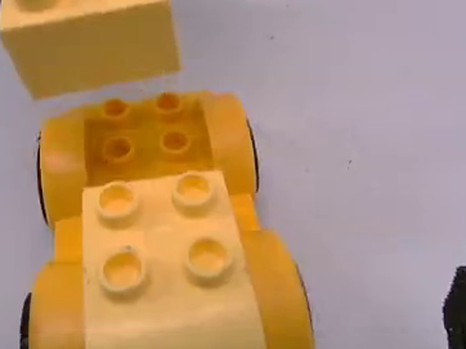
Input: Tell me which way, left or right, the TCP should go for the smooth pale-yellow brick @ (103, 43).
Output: left
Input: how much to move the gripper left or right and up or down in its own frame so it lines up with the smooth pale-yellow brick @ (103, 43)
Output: 2.0 cm to the left, 4.3 cm up.
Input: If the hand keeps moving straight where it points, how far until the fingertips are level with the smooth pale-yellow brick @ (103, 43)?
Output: Roughly 2.2 cm.
